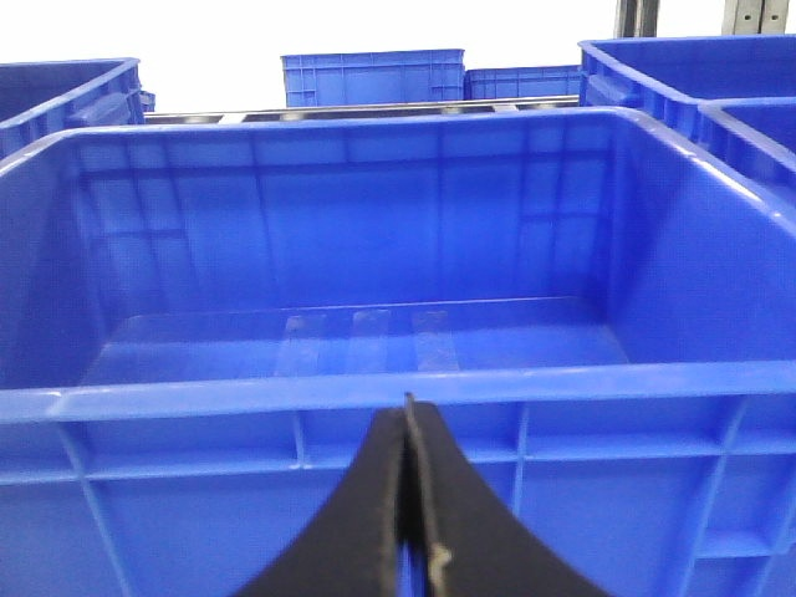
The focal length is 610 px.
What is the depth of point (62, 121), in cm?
52.2
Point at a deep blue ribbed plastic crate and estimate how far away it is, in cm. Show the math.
Position in the image: (418, 75)
Endpoints: (284, 81), (463, 74)
Span in the image = √((463 − 284)² + (81 − 74)²) = 179 px
Real span ≈ 35.4 cm
Distance from the camera = focal length × real span ÷ span in the image = 610 × 35.4 ÷ 179 = 120.6 cm
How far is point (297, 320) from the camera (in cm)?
48.5
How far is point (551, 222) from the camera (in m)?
0.47
